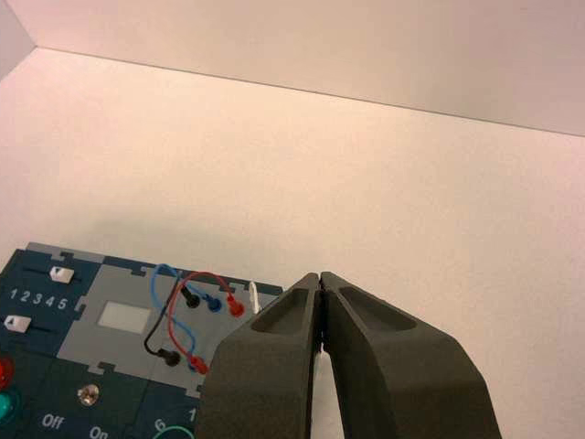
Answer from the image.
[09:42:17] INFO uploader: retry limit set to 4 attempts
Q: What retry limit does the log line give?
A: The retry limit is 4 attempts.
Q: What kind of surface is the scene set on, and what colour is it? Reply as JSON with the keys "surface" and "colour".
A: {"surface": "plain flat surface", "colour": "off-white"}
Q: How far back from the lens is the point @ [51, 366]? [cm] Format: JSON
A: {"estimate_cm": 35.8}
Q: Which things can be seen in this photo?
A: A dark panel with sliders, plugged-in wires, buttons and a small blank screen is in view, along with a dark gripper.
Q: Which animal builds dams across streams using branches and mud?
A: The beaver builds dams from branches and mud.
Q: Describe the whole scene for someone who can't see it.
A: A pale, mostly empty work surface meets a plain light wall at the back. A dark blue and grey control panel sits at the lower left, with coloured wires plugged into it. A dark two-fingered gripper reaches in from the bottom edge and covers part of the panel.
